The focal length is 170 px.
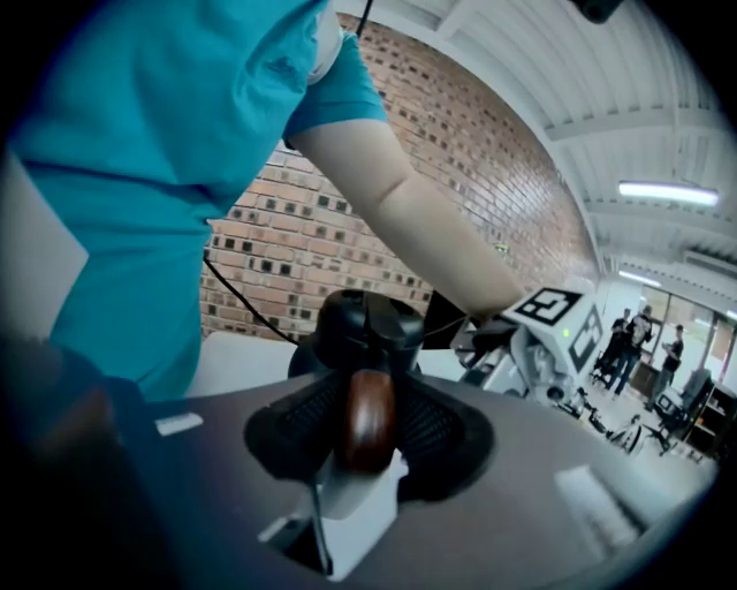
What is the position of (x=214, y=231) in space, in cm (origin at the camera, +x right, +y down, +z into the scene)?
(-62.7, -23.0, 53.4)

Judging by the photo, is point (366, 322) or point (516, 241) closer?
point (366, 322)

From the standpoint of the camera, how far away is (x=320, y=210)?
0.638 meters

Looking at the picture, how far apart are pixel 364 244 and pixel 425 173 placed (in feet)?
1.491

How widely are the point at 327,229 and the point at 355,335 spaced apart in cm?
63.5

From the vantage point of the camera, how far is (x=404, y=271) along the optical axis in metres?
0.809

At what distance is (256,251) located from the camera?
0.607 m

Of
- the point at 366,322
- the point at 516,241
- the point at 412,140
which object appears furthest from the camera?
the point at 516,241

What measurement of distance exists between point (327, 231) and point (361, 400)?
678 mm

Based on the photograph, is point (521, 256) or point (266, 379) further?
point (521, 256)

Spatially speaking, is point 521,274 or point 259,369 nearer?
point 259,369

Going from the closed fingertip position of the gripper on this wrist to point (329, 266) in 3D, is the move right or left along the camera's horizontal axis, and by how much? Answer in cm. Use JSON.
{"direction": "left", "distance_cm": 16.6}

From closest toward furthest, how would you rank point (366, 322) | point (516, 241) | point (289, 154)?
point (366, 322) < point (289, 154) < point (516, 241)

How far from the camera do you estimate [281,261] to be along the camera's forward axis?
2.121 ft

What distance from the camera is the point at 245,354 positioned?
31.4cm

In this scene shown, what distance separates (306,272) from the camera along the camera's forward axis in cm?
68.8

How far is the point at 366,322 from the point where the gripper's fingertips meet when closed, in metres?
0.032

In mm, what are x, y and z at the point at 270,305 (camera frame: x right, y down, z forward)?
(-433, 74, 677)

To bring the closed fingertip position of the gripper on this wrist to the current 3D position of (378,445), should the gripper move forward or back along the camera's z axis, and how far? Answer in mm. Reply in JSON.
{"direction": "back", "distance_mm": 41}

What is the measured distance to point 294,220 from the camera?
62.0 cm

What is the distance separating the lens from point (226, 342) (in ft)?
1.046

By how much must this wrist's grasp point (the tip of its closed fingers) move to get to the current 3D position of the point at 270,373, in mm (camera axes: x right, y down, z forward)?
(-191, 114, 184)

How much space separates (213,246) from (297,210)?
38.0 centimetres

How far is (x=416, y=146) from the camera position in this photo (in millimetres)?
661

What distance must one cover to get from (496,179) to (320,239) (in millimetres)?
1099

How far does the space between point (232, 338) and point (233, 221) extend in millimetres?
482

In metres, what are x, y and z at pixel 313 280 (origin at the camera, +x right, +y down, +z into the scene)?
(-0.241, -0.034, 0.704)
